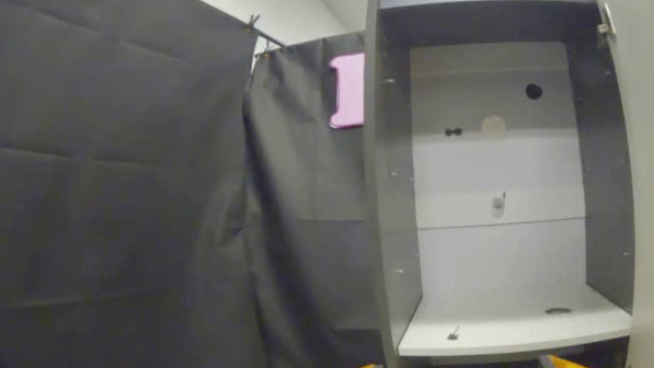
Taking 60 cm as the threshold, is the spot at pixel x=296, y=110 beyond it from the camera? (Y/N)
Y

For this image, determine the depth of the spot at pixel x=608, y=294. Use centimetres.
About 46.5 cm

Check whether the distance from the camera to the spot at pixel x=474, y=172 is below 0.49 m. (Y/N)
N

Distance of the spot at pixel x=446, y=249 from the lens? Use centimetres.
About 73.5 cm

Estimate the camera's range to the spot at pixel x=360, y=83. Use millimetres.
About 1344 mm

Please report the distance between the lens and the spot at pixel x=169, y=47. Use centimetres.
About 114.1 cm

